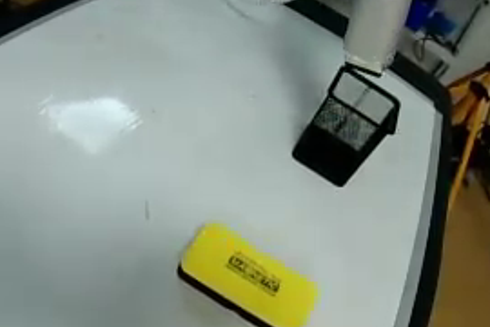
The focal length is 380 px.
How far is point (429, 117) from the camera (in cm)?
61.1
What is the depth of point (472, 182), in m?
2.048
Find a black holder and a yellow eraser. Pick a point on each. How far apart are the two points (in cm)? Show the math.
Black holder: pixel (329, 138), depth: about 39.6 cm
Yellow eraser: pixel (220, 262), depth: about 29.6 cm
Offset in the image plane: about 16.0 cm
Depth offset = 39.6 - 29.6 = 10.0 cm
Straight-line distance = sqrt(offset in the image plane^2 + depth offset^2) = sqrt(16.0^2 + 10.0^2) = 18.9 cm
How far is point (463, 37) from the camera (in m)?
1.726
